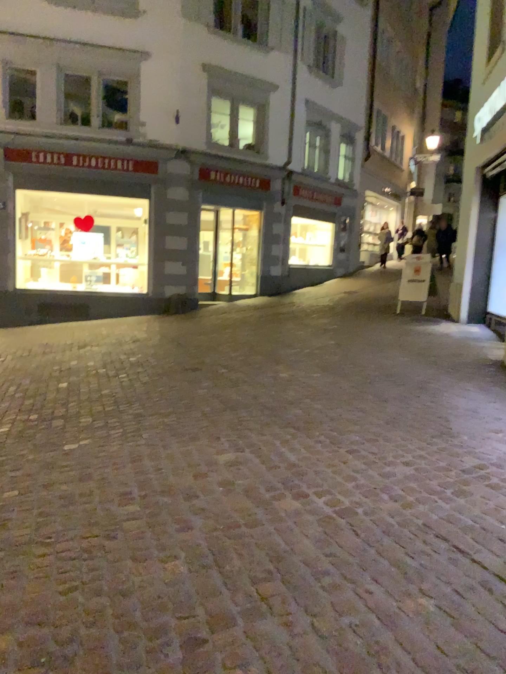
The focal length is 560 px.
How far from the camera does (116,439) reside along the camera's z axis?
3.99 metres

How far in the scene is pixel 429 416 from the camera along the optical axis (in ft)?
13.6

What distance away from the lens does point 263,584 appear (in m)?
2.13

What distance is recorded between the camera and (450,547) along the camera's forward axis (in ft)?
7.58

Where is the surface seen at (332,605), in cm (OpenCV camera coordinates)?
(28, 98, 198)

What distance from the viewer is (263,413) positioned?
4387 mm

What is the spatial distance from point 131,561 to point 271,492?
850mm

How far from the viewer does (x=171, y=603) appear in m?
2.07

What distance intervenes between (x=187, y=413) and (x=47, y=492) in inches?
58.6

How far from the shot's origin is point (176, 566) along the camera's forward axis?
232 cm

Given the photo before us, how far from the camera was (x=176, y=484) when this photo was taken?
3.15 m

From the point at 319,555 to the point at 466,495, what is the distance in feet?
3.05

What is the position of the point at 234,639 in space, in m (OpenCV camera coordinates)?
(-0.06, 1.03, 1.85)

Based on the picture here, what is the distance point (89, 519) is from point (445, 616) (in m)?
1.74

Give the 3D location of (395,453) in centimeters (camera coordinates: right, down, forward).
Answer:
(87, 75, 341)

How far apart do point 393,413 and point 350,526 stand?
6.01ft

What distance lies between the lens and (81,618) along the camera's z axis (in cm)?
202
